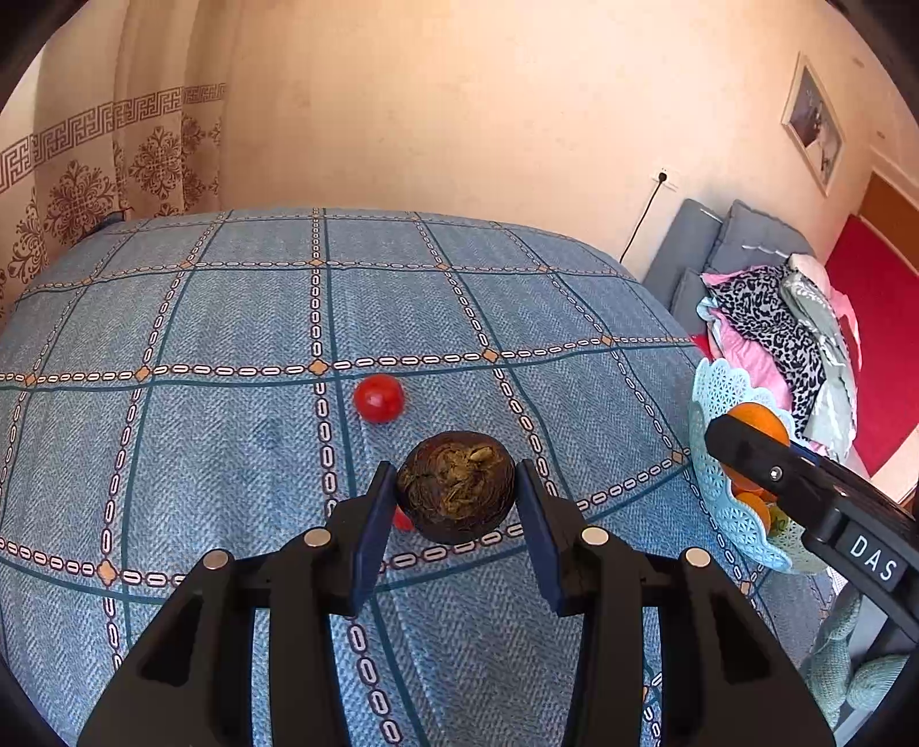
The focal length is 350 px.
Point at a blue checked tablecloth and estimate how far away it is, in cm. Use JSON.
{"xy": [230, 436], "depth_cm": 16.4}
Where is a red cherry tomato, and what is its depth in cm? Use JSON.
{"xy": [378, 398], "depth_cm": 19.1}
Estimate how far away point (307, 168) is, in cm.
80.9
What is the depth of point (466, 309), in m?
0.30
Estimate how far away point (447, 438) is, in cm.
11.8
